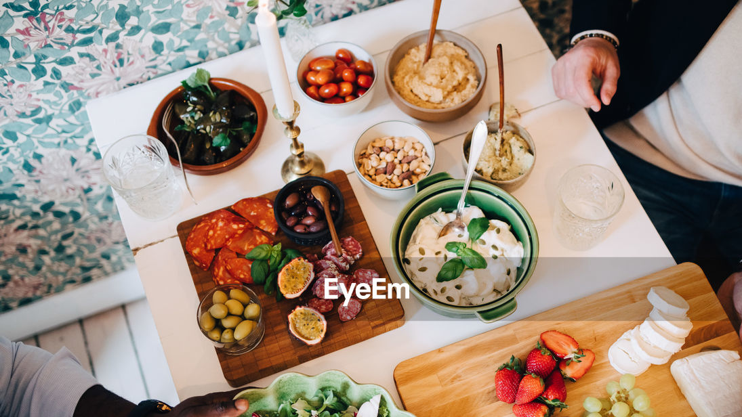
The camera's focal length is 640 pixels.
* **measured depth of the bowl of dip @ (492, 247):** 76 centimetres.
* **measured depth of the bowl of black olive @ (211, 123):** 84 centimetres.
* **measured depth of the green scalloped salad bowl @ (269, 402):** 69 centimetres.
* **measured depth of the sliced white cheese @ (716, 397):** 74 centimetres.
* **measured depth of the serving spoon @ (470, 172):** 74 centimetres.
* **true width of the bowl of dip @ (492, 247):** 17 centimetres.
